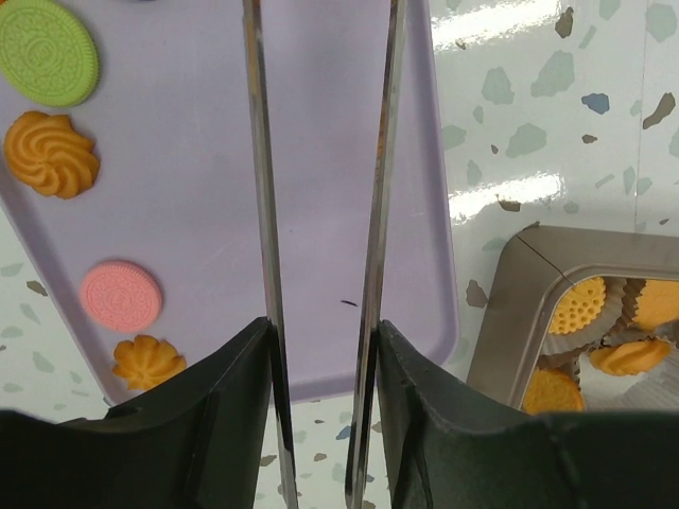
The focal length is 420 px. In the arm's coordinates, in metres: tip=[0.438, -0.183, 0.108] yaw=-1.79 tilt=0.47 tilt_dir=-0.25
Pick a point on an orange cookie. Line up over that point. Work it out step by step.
Orange cookie: at (150, 361)
Where the gripper would land: (327, 244)
Offset right in the picture ≈ -0.106 m
Offset up in the picture ≈ -0.071 m
Picture right, in the arm's axes = (cos(yaw), sin(yaw)) = (cos(-1.79), sin(-1.79)) = (-0.217, -0.976)
Picture up, in the arm's axes = (-sin(yaw), cos(yaw)) = (0.976, -0.217)
Move = offset right × picture right + offset up × picture up = -0.106 × (-0.217, -0.976) + (-0.071) × (0.976, -0.217) = (-0.046, 0.119) m
New position = tip + move = (0.438, -0.183) + (-0.046, 0.119) = (0.392, -0.064) m
Length of the move = √((-0.046)² + 0.119²) = 0.128 m
Lined up to begin with (within 0.02 m)? 0.128 ≥ 0.02, so no
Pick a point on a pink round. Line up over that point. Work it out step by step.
Pink round: at (121, 296)
Where the gripper would land: (327, 244)
Offset right in the picture ≈ -0.116 m
Offset up in the picture ≈ -0.029 m
Picture right, in the arm's axes = (cos(yaw), sin(yaw)) = (cos(-1.79), sin(-1.79)) = (-0.217, -0.976)
Picture up, in the arm's axes = (-sin(yaw), cos(yaw)) = (0.976, -0.217)
Move = offset right × picture right + offset up × picture up = -0.116 × (-0.217, -0.976) + (-0.029) × (0.976, -0.217) = (-0.003, 0.120) m
New position = tip + move = (0.438, -0.183) + (-0.003, 0.120) = (0.435, -0.063) m
Length of the move = √((-0.003)² + 0.120²) = 0.120 m
Lined up to begin with (within 0.02 m)? 0.120 ≥ 0.02, so no
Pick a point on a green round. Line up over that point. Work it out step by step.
Green round: at (48, 52)
Where the gripper would land: (327, 244)
Offset right in the picture ≈ -0.123 m
Offset up in the picture ≈ 0.095 m
Picture right, in the arm's axes = (cos(yaw), sin(yaw)) = (cos(-1.79), sin(-1.79)) = (-0.217, -0.976)
Picture up, in the arm's axes = (-sin(yaw), cos(yaw)) = (0.976, -0.217)
Move = offset right × picture right + offset up × picture up = -0.123 × (-0.217, -0.976) + 0.095 × (0.976, -0.217) = (0.119, 0.099) m
New position = tip + move = (0.438, -0.183) + (0.119, 0.099) = (0.557, -0.084) m
Length of the move = √(0.119² + 0.099²) = 0.155 m
Lined up to begin with (within 0.02 m)? 0.155 ≥ 0.02, so no
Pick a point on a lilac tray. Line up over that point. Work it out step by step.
Lilac tray: at (171, 207)
Where the gripper would land: (327, 244)
Offset right in the picture ≈ -0.083 m
Offset up in the picture ≈ 0.022 m
Picture right, in the arm's axes = (cos(yaw), sin(yaw)) = (cos(-1.79), sin(-1.79)) = (-0.217, -0.976)
Picture up, in the arm's axes = (-sin(yaw), cos(yaw)) = (0.976, -0.217)
Move = offset right × picture right + offset up × picture up = -0.083 × (-0.217, -0.976) + 0.022 × (0.976, -0.217) = (0.039, 0.076) m
New position = tip + move = (0.438, -0.183) + (0.039, 0.076) = (0.477, -0.107) m
Length of the move = √(0.039² + 0.076²) = 0.085 m
Lined up to begin with (within 0.02 m)? 0.085 ≥ 0.02, so no
